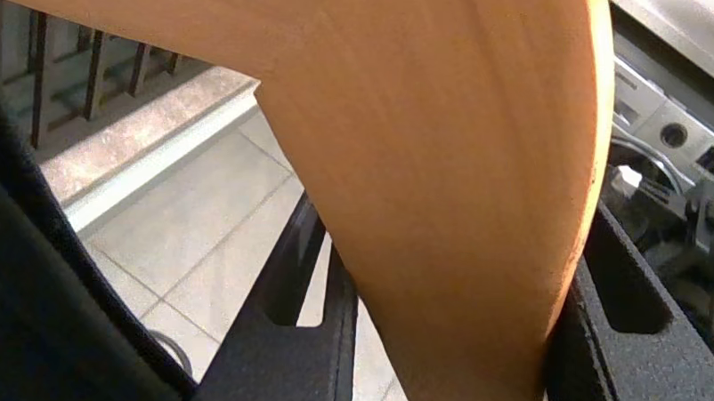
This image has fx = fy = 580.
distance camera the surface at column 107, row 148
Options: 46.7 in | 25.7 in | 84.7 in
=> 46.7 in
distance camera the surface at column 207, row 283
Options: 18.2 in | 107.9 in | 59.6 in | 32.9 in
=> 59.6 in
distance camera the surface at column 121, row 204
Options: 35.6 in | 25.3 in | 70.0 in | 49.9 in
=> 49.9 in
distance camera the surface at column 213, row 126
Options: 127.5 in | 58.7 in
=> 58.7 in
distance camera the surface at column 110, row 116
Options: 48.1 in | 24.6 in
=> 48.1 in
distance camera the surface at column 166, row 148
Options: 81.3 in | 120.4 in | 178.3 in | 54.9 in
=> 54.9 in
